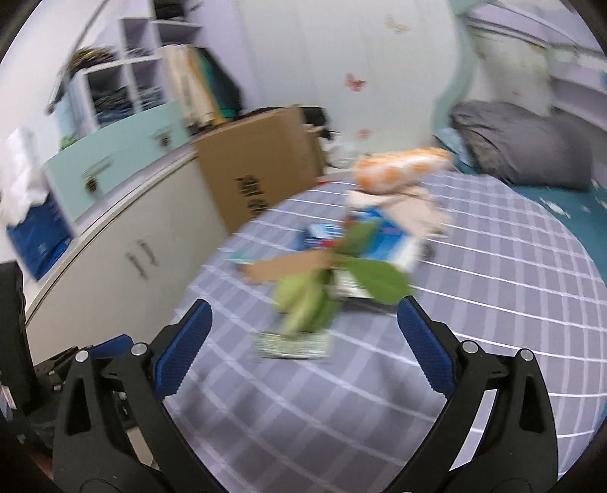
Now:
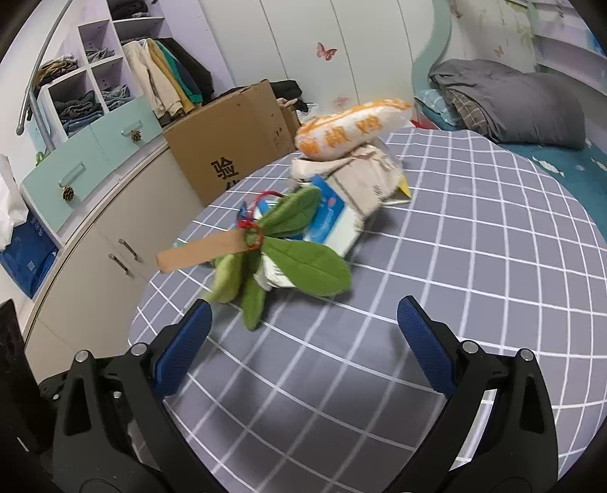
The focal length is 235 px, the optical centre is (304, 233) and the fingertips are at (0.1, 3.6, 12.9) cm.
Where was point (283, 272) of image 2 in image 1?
[363, 285]
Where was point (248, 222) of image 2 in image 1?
[331, 242]
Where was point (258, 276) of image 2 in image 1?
[330, 288]
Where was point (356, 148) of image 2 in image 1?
[404, 186]
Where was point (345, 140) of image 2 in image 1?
[398, 179]
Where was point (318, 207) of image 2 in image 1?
[376, 234]
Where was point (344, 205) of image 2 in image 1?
[404, 235]
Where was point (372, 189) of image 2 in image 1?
[421, 223]
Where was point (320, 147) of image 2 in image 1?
[376, 183]
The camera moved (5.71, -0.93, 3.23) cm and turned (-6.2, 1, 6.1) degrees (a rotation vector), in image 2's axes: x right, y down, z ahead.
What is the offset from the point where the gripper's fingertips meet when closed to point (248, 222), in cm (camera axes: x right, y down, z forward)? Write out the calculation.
In image 1: (331, 242)
Lens distortion: small
Corrected for the turn = (331, 242) rotated by (6.2, -1, -6.1) degrees = (326, 214)
Disparity in x = 326 - 248 = 78 px
Pixels from centre = 326 - 304 = 22 px
Depth = (focal length * move right - pixels from centre * move ahead) / disparity = (235 * 5.71 - 22 * 3.23) / 78 = (1341.85 - 71.06) / 78 = 1270.79 / 78 = 16.3 cm
Right of the camera = (x - centre x) * depth / focal length = (248 - 304) * 16.3 / 235 = -3.9 cm
Down from the camera = (y - centre y) * depth / focal length = (222 - 233) * 16.3 / 235 = -0.8 cm
From the fingertips = (right, down, depth) - fingertips = (-3.9, -0.8, 16.3) - (0.1, 3.6, 12.9) = (-4.0, -4.4, 3.4) cm
Between the fingers? no
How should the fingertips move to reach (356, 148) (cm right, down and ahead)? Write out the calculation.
In image 1: (404, 186)
Lens distortion: too large to triangulate
Depth by eye ~ 23.2 cm
Right of the camera ~ 5.5 cm
Down from the camera ~ -9.0 cm
From the fingertips = (right, down, depth) - fingertips = (5.5, -9.0, 23.2) - (0.1, 3.6, 12.9) = (5.4, -12.6, 10.3) cm
Between the fingers? no
